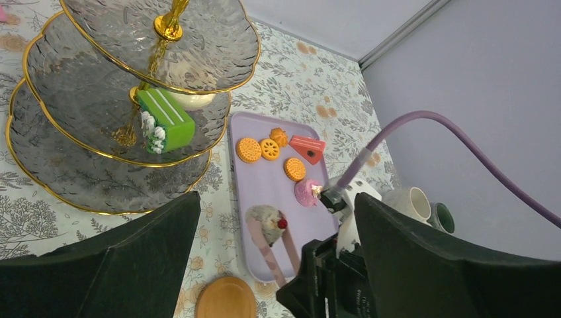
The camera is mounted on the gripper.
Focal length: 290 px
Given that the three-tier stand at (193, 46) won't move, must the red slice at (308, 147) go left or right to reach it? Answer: left
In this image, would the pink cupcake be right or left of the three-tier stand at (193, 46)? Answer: right
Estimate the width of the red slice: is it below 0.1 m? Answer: yep
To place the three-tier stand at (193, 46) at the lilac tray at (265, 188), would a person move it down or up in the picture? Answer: down
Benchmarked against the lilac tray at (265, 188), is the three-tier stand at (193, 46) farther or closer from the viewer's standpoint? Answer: closer
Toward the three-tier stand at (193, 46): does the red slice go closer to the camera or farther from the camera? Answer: closer
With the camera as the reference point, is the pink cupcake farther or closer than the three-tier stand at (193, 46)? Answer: farther
